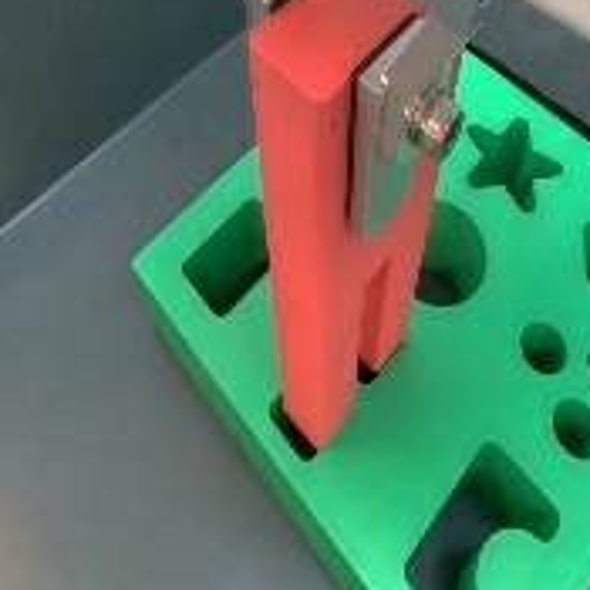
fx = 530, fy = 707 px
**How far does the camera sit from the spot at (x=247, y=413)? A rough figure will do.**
Approximately 24 centimeters

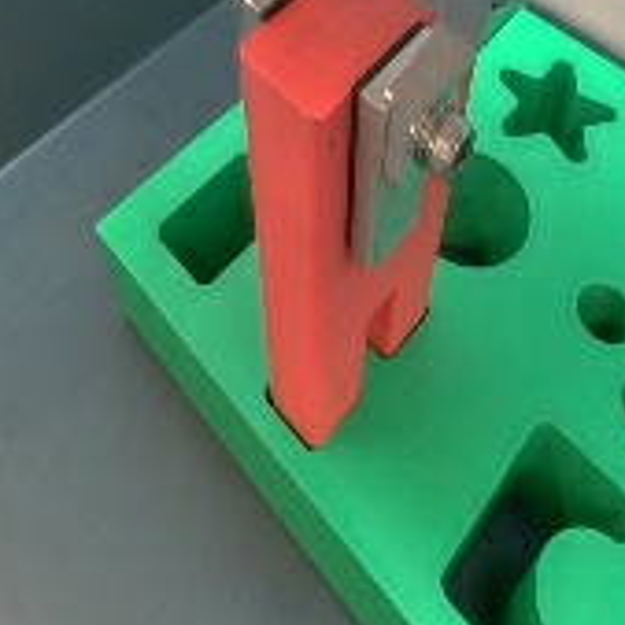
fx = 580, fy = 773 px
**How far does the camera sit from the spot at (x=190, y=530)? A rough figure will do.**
Approximately 24 centimeters

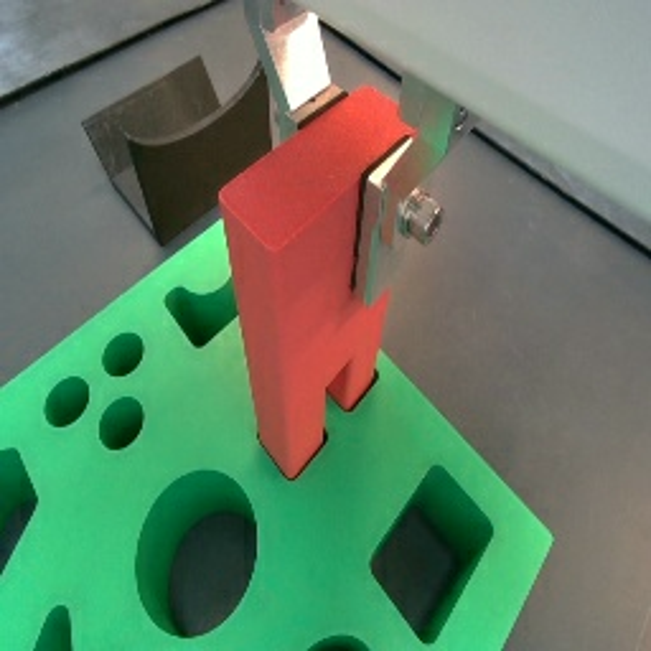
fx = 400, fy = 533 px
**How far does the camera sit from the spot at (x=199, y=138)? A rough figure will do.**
Approximately 29 centimeters

